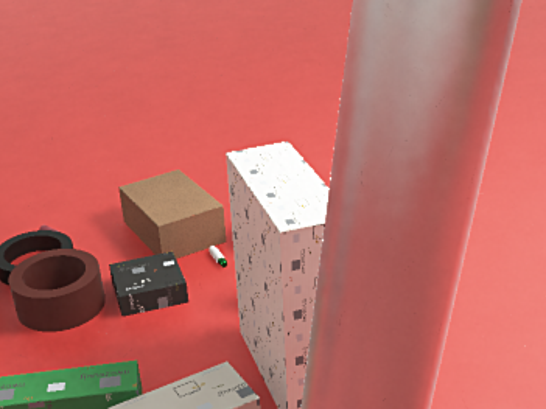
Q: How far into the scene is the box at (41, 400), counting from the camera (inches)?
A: Roughly 30.1 in.
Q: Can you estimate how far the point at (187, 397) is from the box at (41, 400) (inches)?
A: Roughly 5.6 in.
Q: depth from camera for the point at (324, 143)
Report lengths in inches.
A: Roughly 53.0 in.
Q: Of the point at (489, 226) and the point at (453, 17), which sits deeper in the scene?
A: The point at (489, 226).
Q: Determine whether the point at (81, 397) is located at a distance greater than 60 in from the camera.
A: No.
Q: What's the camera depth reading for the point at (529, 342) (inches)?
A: Roughly 34.4 in.
